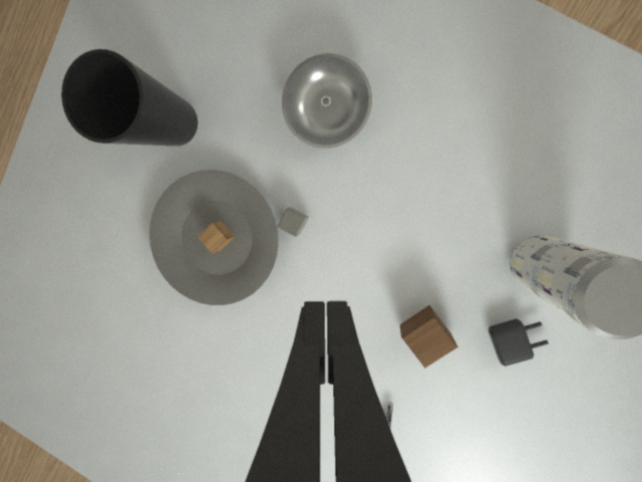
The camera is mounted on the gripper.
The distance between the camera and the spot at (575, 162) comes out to 355 mm.
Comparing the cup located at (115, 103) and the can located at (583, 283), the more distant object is the cup.
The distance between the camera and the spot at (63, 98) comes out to 305 mm.
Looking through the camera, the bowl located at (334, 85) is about 375 mm away.
